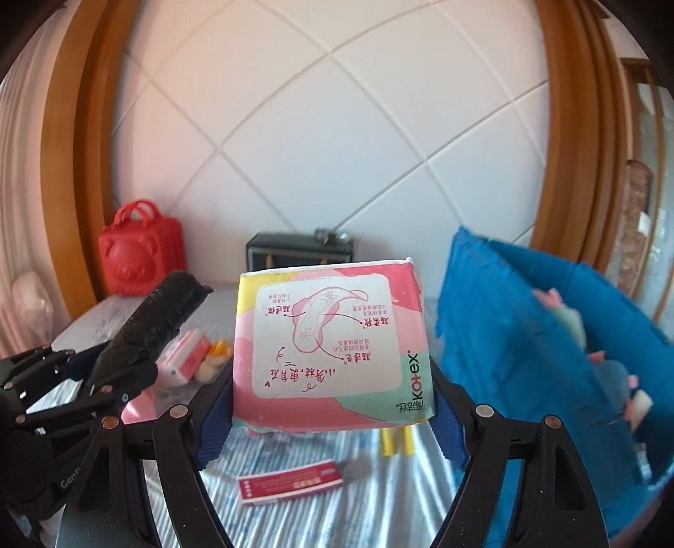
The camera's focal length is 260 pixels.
The depth of point (421, 180) is 0.687 meters.
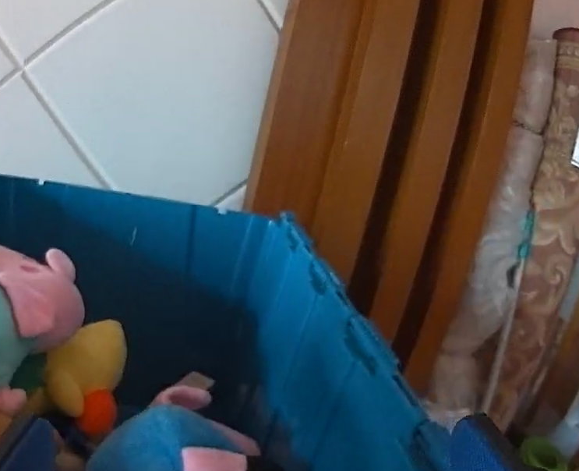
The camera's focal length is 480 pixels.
The depth of point (28, 16) is 0.684 meters.
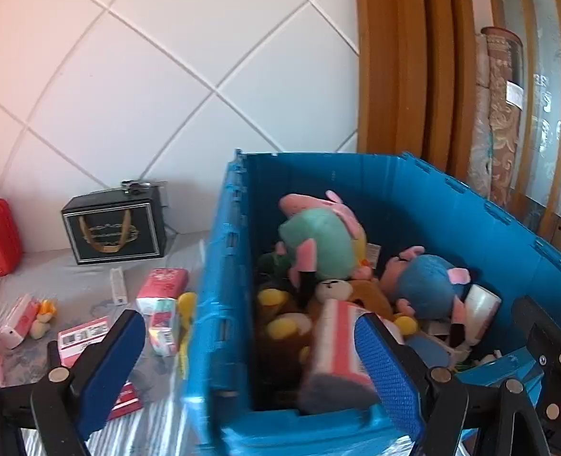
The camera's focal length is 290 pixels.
The depth of point (210, 308) is 0.183 meters.
